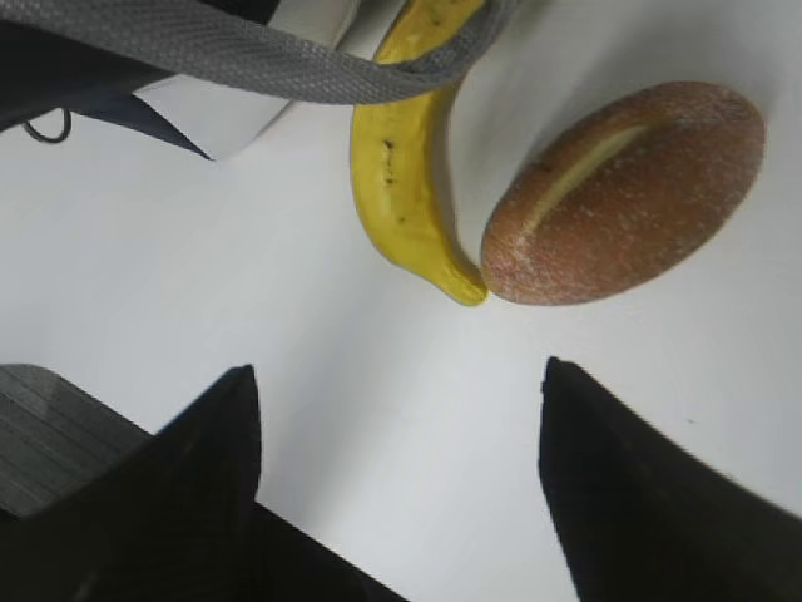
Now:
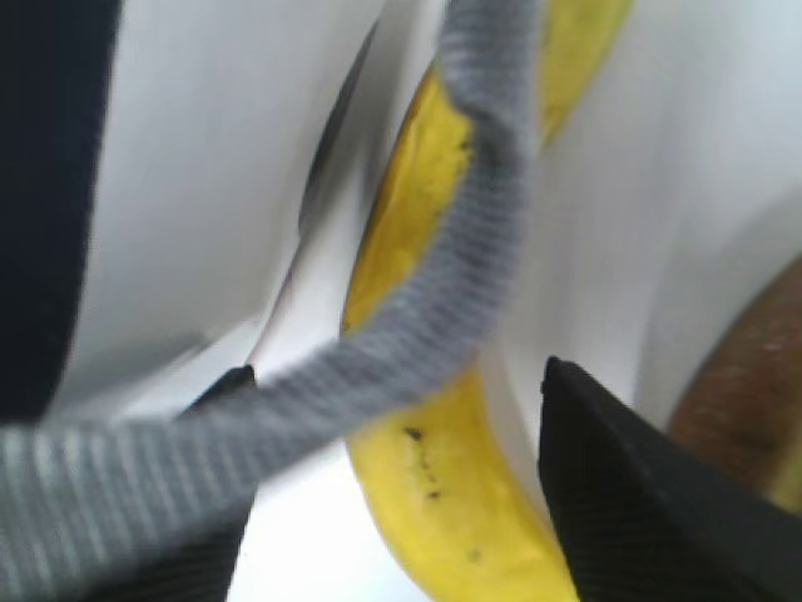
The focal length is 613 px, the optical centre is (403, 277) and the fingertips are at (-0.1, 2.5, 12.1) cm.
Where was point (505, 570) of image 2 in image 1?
[415, 234]
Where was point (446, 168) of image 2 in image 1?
out of view
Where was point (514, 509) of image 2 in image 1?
[429, 206]
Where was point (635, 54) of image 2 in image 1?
out of view
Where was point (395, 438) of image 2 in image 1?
[377, 143]
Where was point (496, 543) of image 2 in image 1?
[415, 218]
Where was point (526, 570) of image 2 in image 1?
[426, 238]
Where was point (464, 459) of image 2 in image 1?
[411, 169]
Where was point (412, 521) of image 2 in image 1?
[374, 191]
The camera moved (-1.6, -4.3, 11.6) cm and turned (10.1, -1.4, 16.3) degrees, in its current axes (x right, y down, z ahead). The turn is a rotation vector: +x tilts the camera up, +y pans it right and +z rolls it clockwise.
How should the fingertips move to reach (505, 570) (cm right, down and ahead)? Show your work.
Same point in image 1: (415, 234)
Lens distortion: small
With the camera's turn undone = (415, 234) rotated by (-10.1, 1.4, -16.3) degrees = (433, 337)
Parallax in y = 337 − 570 = -233 px
Pixels from centre = 337 − 277 = 60 px
Depth = (focal length × move down − pixels from centre × move ahead) ÷ parallax = (613 × (-4.3) − 60 × 11.6) ÷ (-233) = (-2635.9 − 696) ÷ (-233) = -3331.9 ÷ (-233) = 14.3 cm
Right of the camera ≈ 2.3 cm
Down from the camera ≈ 6.7 cm
From the fingertips = (right, down, depth) − fingertips = (2.3, 6.7, 14.3) − (-0.1, 2.5, 12.1) = (2.4, 4.2, 2.2) cm
Is that point where the fingertips would close? no
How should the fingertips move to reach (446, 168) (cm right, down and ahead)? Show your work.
Same point in image 1: out of view, so can't triangulate
Depth ≈ 14.7 cm
Right of the camera = (x − centre x) × depth ÷ focal length = (446 − 403) × 14.7 ÷ 613 = 1.0 cm
Down from the camera = (y − centre y) × depth ÷ focal length = (168 − 277) × 14.7 ÷ 613 = -2.6 cm
From the fingertips = (right, down, depth) − fingertips = (1.0, -2.6, 14.7) − (-0.1, 2.5, 12.1) = (1.1, -5.1, 2.6) cm
Is that point where the fingertips would close? no
